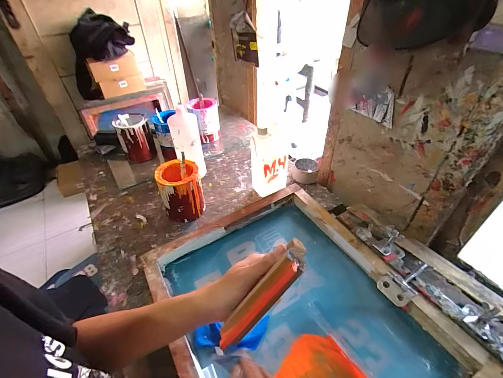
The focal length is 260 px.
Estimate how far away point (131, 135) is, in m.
0.888
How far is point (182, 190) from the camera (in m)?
0.671
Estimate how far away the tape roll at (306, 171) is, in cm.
85.4
